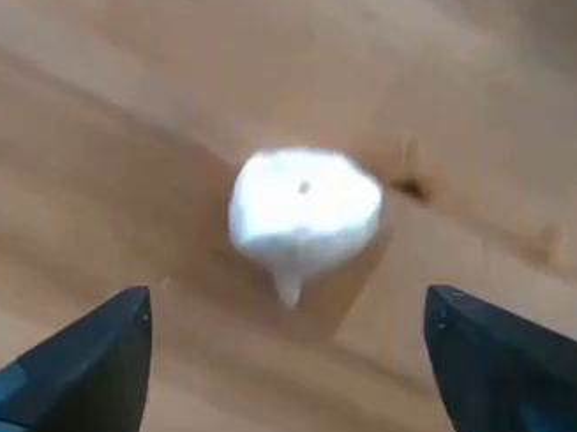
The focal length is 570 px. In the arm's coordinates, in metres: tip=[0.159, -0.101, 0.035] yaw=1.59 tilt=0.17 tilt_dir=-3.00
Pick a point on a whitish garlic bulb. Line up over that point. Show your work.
Whitish garlic bulb: pixel (307, 200)
Going straight down, the gripper lands at: (293, 274)
Offset right in the image ≈ 0.002 m
Offset up in the image ≈ 0.018 m
Image right, in the arm's axes = (cos(yaw), sin(yaw)) = (cos(1.59), sin(1.59)) = (-0.019, 1.000)
Image up, in the arm's axes = (-sin(yaw), cos(yaw)) = (-1.000, -0.019)
Move = offset right * image right + offset up * image up = 0.002 * (-0.019, 1.000) + 0.018 * (-1.000, -0.019) = (-0.018, 0.002) m
Target = tip + move = (0.159, -0.101) + (-0.018, 0.002) = (0.141, -0.099) m
Distance to move = sqrt((-0.018)^2 + 0.002^2) = 0.018 m
Already lined up (within 0.02 m)? 0.018 < 0.02, so yes
